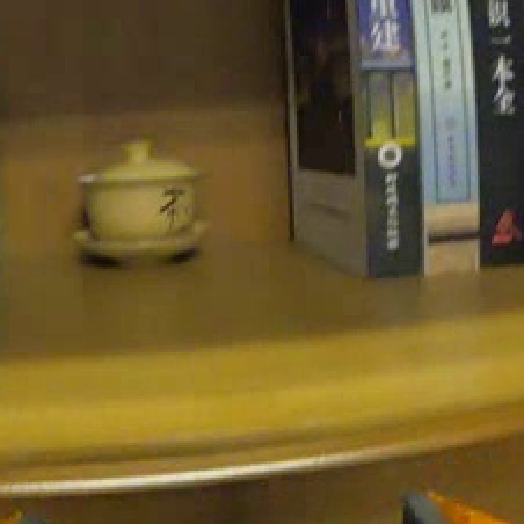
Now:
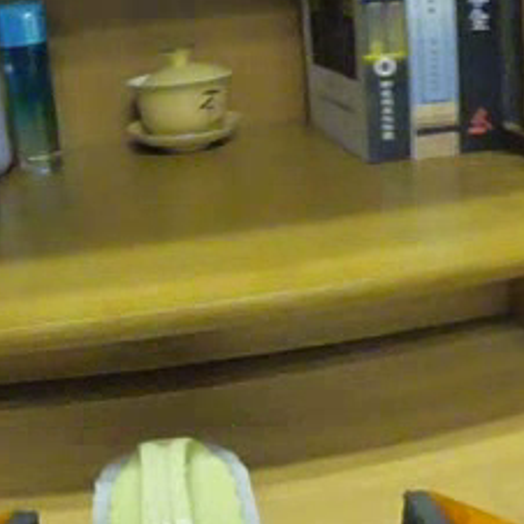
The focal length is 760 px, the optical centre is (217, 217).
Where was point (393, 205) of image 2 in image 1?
[397, 322]
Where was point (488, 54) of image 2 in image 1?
[515, 143]
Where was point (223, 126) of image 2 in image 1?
[188, 235]
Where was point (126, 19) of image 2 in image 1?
[83, 107]
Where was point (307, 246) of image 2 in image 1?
[284, 372]
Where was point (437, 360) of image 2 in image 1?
out of view
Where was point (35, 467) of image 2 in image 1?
out of view
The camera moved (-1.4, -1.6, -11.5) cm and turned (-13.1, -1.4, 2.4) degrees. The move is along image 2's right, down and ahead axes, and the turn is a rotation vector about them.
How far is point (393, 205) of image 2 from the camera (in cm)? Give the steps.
Same point in image 1: (397, 322)
Lens distortion: too large to triangulate
Depth ~ 41.9 cm
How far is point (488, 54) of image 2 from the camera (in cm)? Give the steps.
Same point in image 1: (515, 143)
Lens distortion: too large to triangulate
Depth ~ 48.3 cm
